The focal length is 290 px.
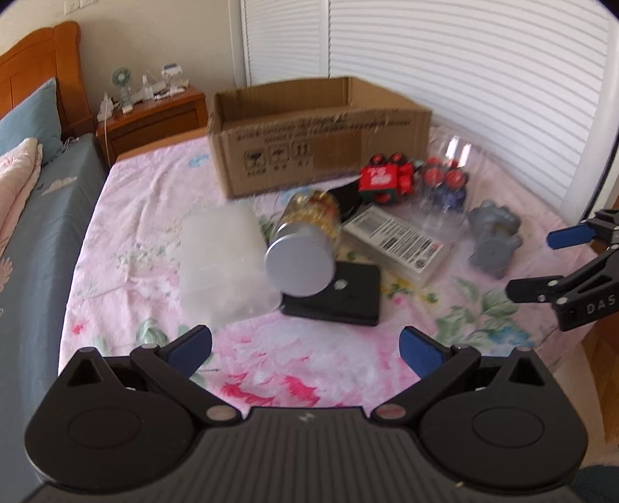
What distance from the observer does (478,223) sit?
0.720 ft

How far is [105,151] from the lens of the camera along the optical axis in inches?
34.12

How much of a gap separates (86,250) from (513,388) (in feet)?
1.172

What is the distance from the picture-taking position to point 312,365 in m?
0.168

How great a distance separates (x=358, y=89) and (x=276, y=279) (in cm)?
42.2

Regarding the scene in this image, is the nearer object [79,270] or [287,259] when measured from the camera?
[287,259]

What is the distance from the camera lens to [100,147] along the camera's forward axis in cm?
87.1

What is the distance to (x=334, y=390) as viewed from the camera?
0.157 meters

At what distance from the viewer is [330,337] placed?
18.2cm

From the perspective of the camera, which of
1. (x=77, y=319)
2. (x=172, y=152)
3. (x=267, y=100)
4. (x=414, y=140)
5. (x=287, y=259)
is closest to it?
(x=287, y=259)

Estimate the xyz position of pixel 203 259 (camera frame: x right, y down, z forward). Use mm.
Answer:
(-67, 0, 180)

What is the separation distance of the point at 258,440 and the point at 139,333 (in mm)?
177

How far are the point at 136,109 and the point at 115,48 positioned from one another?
431 millimetres

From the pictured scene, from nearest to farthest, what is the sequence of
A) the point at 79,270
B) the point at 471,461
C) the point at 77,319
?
the point at 471,461 < the point at 77,319 < the point at 79,270

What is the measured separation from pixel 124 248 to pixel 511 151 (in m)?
0.636

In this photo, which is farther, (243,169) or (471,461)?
(243,169)

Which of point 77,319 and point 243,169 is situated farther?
point 243,169

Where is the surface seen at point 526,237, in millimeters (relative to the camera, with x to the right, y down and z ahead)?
(233, -24, 239)

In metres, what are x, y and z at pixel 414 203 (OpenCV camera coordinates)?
(0.112, -0.058, 0.280)

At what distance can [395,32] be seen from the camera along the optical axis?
49.8cm

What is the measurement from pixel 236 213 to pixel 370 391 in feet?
0.513

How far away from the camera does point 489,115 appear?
1.410 feet

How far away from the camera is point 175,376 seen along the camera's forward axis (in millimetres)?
74
